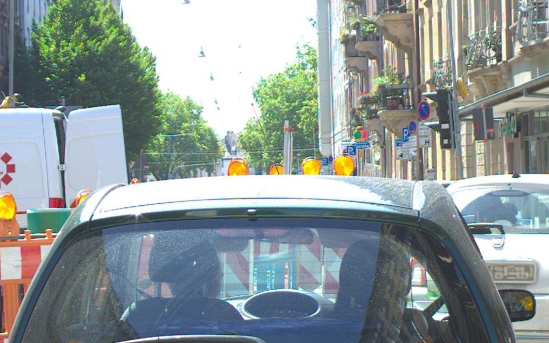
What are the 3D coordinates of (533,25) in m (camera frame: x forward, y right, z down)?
(42.76, 5.95, -3.34)

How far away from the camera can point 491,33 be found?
164ft

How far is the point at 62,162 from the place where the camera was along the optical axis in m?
25.0

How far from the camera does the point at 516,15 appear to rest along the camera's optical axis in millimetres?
46670

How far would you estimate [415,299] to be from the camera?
18.9 ft

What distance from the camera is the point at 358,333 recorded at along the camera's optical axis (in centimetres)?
568

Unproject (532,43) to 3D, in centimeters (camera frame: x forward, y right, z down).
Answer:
(4331, 601, -297)

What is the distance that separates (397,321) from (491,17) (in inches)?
1760

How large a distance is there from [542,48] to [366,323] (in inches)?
1358

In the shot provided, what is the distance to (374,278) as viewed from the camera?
18.7ft

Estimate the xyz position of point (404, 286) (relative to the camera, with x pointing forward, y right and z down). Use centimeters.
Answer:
(476, 34, 29)

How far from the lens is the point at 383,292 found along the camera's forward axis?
5.66m

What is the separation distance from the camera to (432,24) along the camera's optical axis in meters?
66.6

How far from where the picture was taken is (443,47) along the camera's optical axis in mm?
63429
